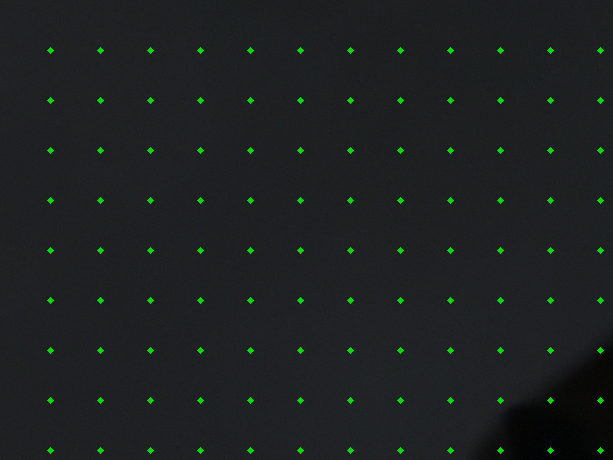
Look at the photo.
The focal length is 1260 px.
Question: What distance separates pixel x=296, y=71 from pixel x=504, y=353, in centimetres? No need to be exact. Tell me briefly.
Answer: Looks like 14 centimeters.

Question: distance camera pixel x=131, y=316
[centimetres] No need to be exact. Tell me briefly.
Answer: About 50 centimeters.

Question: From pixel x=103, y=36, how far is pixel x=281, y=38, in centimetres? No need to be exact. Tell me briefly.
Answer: About 7 centimeters.

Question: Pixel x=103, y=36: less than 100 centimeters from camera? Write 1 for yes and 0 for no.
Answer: 1

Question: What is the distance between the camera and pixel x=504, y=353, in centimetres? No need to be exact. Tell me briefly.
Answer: Approximately 50 centimeters.

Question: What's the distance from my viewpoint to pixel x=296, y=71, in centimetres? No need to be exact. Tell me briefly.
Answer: Depth: 52 centimeters.

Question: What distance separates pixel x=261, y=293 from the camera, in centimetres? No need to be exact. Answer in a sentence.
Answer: I'd say 50 centimeters.

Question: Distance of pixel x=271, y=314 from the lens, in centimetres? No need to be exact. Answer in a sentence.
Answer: It's 50 centimeters away.

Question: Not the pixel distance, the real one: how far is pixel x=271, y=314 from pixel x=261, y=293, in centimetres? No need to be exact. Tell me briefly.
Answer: About 1 centimeter apart.

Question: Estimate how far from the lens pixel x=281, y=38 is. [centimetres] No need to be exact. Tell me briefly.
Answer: Roughly 53 centimeters.

